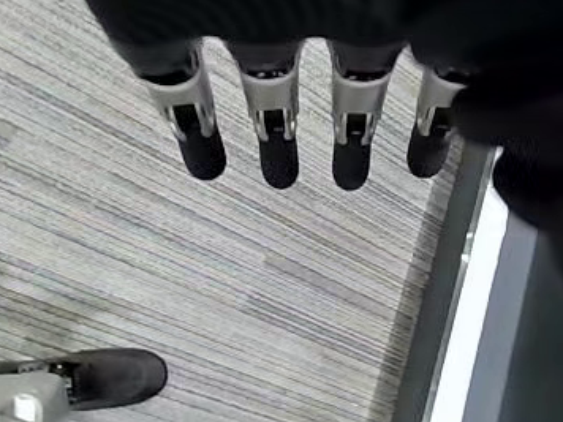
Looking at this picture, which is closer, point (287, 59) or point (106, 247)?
point (287, 59)

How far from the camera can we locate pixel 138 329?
23.85 inches

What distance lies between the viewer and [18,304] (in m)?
0.570

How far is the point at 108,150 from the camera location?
645mm

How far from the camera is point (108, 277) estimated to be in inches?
23.96

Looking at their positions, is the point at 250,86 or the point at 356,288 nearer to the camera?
the point at 250,86

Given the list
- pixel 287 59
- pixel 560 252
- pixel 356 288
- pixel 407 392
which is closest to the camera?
pixel 560 252

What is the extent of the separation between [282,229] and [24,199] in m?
0.301

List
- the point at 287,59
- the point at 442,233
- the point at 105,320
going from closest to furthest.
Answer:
the point at 287,59 < the point at 105,320 < the point at 442,233

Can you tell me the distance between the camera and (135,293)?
614 millimetres

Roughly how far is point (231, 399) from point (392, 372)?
254mm

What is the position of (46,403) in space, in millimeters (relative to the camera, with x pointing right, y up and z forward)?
(-127, -106, 276)

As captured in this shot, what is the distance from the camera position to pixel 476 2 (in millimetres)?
51

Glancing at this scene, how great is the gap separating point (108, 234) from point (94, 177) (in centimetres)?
6.8

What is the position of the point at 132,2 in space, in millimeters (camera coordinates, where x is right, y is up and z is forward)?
(-22, 30, 83)

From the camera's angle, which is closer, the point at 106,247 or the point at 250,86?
the point at 250,86

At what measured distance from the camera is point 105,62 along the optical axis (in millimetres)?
670

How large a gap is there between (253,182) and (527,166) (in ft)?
2.154

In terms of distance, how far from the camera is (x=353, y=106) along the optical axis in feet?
0.508

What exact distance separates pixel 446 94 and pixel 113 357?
20.89 inches

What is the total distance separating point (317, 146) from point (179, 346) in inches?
13.74

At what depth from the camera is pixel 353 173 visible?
192 mm

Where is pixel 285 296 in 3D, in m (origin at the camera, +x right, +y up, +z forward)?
(0.004, -0.119, 0.684)
